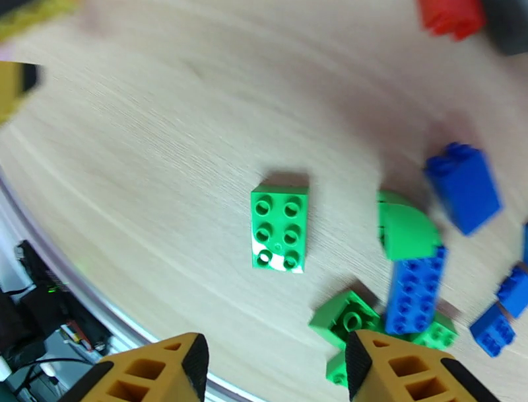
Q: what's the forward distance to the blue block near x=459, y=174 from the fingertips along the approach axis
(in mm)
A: 53 millimeters.
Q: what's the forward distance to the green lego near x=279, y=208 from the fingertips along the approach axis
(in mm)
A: 79 millimeters.
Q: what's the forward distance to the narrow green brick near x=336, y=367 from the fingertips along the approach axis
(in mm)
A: 50 millimeters.
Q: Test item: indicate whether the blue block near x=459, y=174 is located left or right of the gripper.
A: Right.
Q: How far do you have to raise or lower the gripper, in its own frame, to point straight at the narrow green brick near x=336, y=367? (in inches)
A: 4.3 inches down.
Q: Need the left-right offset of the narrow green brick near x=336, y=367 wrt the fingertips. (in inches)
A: 1.9 inches to the right.
